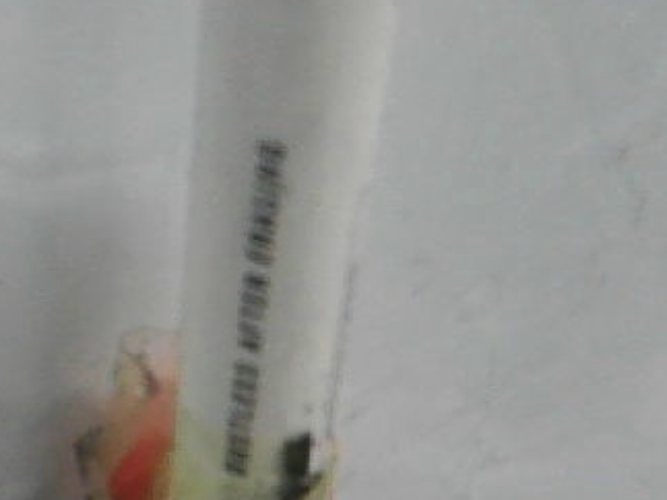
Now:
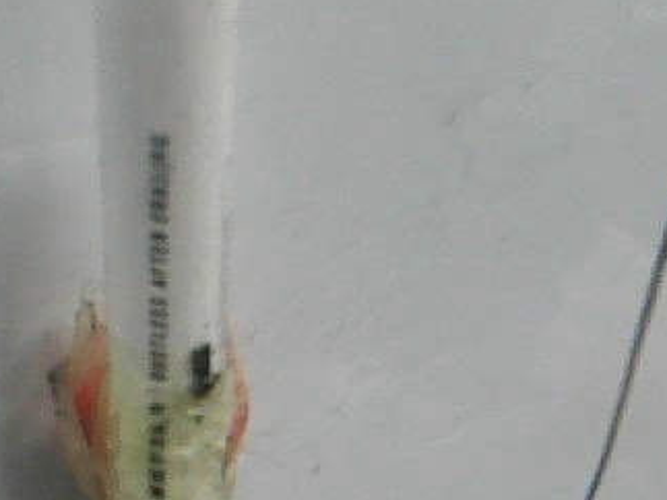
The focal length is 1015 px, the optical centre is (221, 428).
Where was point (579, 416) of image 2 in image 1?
out of view
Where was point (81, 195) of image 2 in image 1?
[144, 227]
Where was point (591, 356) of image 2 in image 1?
out of view
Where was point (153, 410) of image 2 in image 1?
out of view
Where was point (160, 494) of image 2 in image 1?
out of view
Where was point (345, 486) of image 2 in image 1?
out of view
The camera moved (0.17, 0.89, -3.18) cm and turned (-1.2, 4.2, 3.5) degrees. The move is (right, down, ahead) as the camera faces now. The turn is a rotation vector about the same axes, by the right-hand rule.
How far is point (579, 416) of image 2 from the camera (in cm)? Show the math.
Match in image 1: out of view, so can't triangulate
Depth by eye ≈ 21.1 cm
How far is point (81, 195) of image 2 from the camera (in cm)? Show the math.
Match in image 1: (144, 227)
Lens distortion: small
Corrected for the turn = (144, 227) rotated by (1.2, -4.2, -3.5) degrees = (55, 210)
Disparity in x = 55 − 81 = -26 px
Pixels from centre = 55 − 221 = -166 px
Depth = (focal length × move right − pixels from centre × move ahead) / disparity = (1015 × 0.17 − (-166) × (-3.18)) / (-26) = (172.55 − 527.88) / (-26) = -355.33 / (-26) = 13.7 cm
